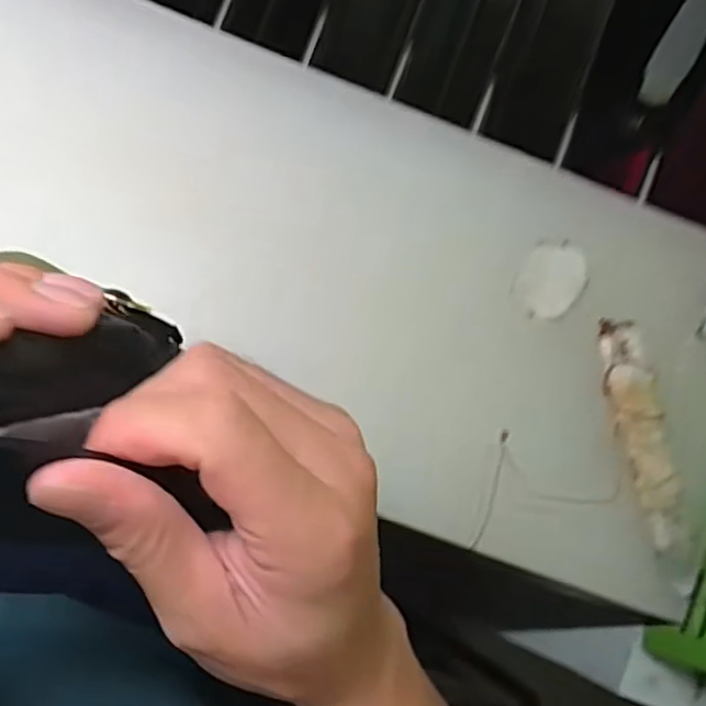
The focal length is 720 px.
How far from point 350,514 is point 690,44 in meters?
0.47

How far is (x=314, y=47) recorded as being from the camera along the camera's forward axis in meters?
0.53

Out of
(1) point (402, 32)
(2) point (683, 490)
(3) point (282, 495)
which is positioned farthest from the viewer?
(1) point (402, 32)

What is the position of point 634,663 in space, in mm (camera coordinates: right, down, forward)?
(178, 205, 486)

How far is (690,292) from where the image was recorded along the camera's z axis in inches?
19.75

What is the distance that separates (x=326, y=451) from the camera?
20.7 cm

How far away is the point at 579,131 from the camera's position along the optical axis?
56.1 centimetres

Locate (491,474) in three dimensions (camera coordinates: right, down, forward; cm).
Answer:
(7.5, 7.3, 42.8)

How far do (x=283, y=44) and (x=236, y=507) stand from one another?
0.43 m

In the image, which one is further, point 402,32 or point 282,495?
point 402,32

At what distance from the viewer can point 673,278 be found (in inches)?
19.98

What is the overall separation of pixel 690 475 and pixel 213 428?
14.96 inches

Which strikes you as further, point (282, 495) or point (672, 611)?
point (672, 611)

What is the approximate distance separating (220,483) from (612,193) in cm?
45.8

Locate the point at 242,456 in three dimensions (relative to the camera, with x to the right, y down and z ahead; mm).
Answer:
(-29, 26, 176)

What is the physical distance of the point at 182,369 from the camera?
7.77 inches

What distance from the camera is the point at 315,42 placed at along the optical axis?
52.7 cm

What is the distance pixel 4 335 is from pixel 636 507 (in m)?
0.40

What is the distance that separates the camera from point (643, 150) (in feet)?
1.84

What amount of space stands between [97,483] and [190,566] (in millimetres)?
40

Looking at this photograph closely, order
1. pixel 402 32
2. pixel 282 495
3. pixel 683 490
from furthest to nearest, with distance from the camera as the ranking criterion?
pixel 402 32 > pixel 683 490 > pixel 282 495

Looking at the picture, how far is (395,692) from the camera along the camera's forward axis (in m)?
0.26
